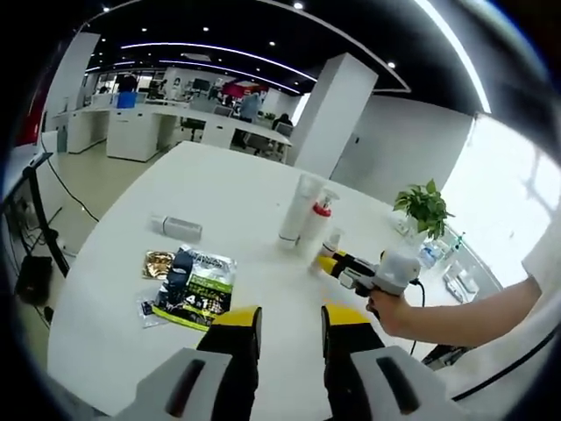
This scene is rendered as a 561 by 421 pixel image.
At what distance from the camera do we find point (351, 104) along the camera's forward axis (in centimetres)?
233.3

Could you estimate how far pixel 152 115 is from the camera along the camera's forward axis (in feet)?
5.380

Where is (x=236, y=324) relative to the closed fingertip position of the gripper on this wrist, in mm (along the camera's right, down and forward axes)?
(-24, 2, -42)

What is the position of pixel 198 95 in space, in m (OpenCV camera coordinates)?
(-2.609, -3.672, 3.958)

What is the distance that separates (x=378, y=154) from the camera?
2.786m

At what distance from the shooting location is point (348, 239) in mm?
612

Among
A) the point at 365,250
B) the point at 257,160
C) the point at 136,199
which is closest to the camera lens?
the point at 136,199

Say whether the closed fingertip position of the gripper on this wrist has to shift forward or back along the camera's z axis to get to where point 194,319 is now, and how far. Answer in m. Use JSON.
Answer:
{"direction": "forward", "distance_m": 0.091}

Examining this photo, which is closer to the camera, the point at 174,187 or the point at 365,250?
the point at 174,187

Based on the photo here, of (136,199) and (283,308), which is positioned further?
(136,199)

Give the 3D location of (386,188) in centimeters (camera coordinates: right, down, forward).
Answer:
(153.7, -53.7, 260.8)

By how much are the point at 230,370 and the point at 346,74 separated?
3.129m

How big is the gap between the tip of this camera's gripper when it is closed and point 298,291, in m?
0.237

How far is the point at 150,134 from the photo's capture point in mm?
1791

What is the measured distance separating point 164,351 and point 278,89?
629.7 cm

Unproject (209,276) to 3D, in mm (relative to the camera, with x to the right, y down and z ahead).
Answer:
(-137, 94, 289)

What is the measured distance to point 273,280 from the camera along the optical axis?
1.134ft

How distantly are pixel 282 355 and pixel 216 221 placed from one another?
0.326m

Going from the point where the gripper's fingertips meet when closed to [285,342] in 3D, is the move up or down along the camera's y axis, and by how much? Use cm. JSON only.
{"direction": "down", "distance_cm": 13.5}

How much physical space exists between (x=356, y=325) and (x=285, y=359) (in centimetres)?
20.8

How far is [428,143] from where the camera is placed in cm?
194.1

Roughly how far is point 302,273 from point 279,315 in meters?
0.128

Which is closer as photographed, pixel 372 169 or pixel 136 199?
pixel 136 199

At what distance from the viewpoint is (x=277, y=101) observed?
4.915 m

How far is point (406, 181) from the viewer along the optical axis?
228.7 cm

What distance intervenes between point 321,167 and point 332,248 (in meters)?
2.717

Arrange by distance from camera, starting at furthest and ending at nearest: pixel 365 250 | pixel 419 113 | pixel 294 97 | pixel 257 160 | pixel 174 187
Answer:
pixel 294 97
pixel 419 113
pixel 257 160
pixel 365 250
pixel 174 187
